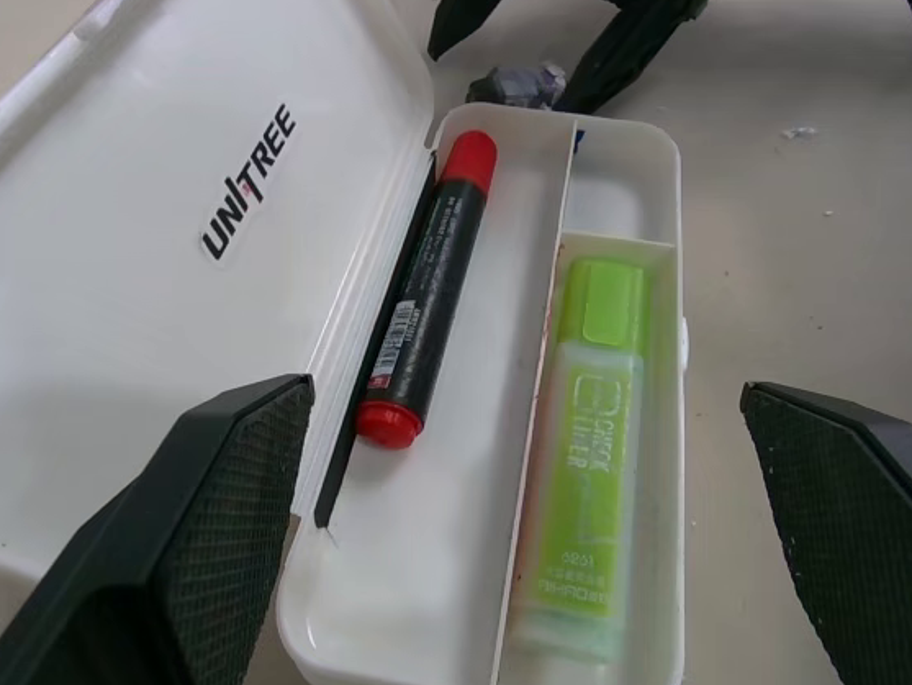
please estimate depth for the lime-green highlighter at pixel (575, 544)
14.6 cm
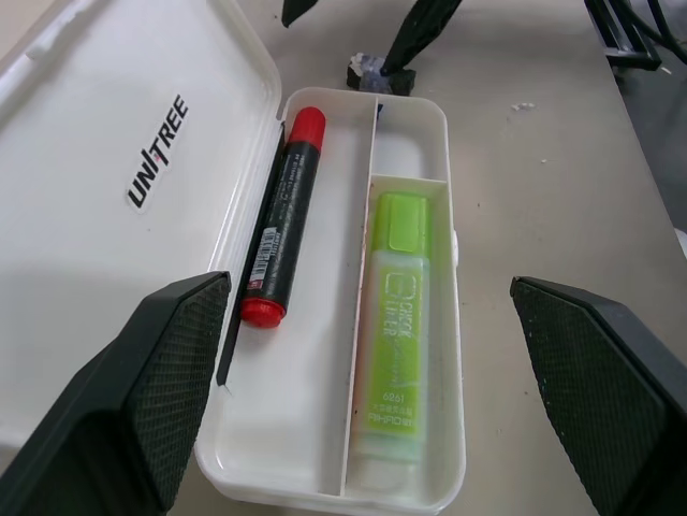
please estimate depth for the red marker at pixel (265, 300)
15.7 cm
